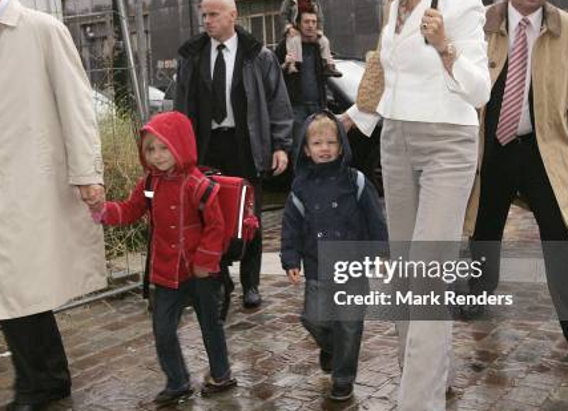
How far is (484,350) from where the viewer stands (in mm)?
4390

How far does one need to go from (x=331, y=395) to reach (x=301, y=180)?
3.27 ft

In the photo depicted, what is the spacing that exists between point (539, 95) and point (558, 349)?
1.32m

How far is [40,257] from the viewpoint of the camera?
11.6ft

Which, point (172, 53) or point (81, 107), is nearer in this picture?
point (81, 107)

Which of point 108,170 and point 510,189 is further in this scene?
point 108,170

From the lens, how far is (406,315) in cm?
346

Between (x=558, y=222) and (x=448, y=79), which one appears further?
(x=558, y=222)

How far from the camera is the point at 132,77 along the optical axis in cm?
584

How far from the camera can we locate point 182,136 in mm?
3622

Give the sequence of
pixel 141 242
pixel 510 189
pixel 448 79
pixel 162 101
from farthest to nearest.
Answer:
pixel 162 101 → pixel 141 242 → pixel 510 189 → pixel 448 79

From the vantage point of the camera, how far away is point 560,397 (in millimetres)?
3737

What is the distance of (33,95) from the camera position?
136 inches

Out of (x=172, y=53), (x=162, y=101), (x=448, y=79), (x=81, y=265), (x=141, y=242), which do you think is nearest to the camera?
(x=448, y=79)

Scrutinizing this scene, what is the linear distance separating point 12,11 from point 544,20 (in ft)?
8.41

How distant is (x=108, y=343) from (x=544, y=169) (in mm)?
2571

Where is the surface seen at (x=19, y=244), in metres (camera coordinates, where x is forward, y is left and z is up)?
(3.48, 1.13, -0.16)

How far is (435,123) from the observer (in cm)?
313

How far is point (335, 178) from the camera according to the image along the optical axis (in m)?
3.81

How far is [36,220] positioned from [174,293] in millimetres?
716

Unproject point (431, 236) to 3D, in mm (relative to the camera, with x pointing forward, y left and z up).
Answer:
(3187, -562, -116)

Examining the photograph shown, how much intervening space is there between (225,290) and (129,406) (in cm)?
108

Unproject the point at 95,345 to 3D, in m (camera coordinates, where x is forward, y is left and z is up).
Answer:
(4.72, 1.09, -0.80)
